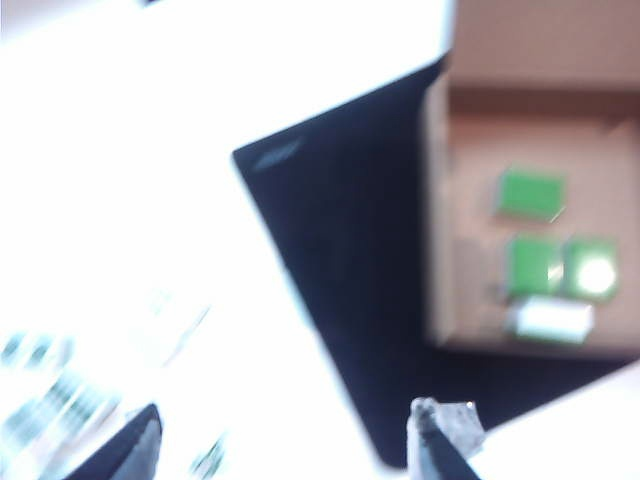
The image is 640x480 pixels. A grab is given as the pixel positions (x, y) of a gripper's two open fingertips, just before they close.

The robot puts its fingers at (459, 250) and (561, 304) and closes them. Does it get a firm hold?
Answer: No

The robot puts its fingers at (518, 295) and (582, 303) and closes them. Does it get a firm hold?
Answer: No

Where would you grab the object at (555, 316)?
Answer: [[540, 230], [561, 353]]

